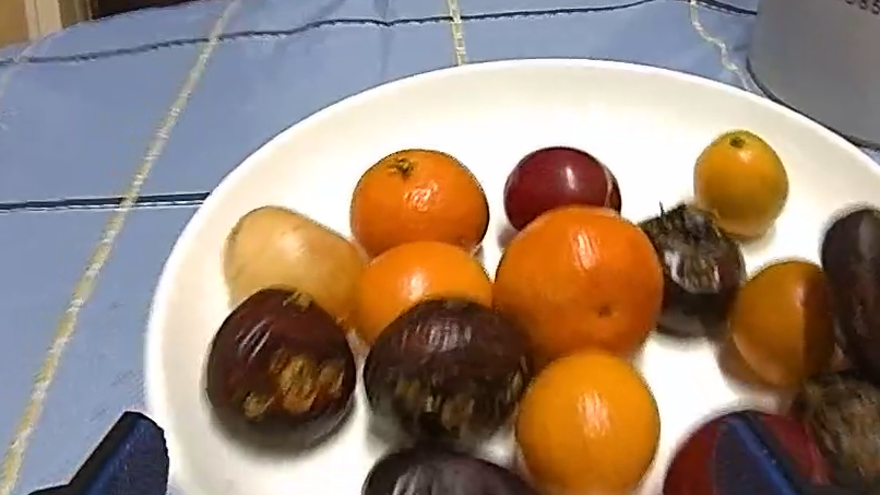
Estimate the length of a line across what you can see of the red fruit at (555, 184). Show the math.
True size ≈ 3.6 cm
Opposite edges: (503, 195), (611, 173)
Size in the image = √((611 − 503)² + (195 − 173)²) = 110 px
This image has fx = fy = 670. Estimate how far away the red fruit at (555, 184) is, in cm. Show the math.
Depth = focal length × true size / size in the image = 670 × 3.6 / 110 = 21.9 cm
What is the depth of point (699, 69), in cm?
35.2
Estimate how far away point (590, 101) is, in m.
0.280
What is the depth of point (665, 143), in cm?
26.8
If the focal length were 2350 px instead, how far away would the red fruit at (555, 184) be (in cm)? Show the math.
Depth = focal length × true size / size in the image = 2350 × 3.6 / 110 = 76.9 cm
